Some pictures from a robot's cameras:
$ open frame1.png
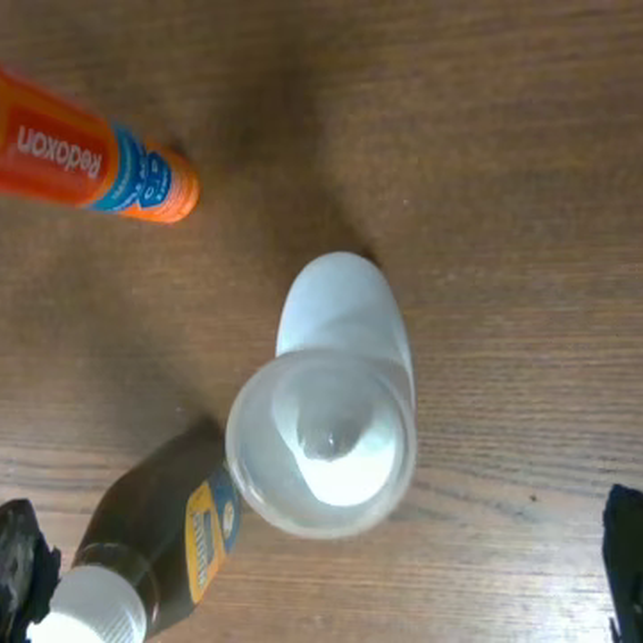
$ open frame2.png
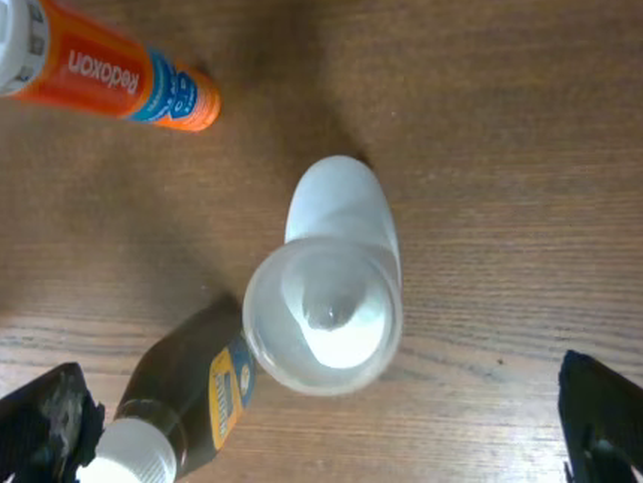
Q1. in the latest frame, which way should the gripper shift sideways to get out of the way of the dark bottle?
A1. right

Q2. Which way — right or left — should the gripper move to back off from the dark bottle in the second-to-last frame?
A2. right

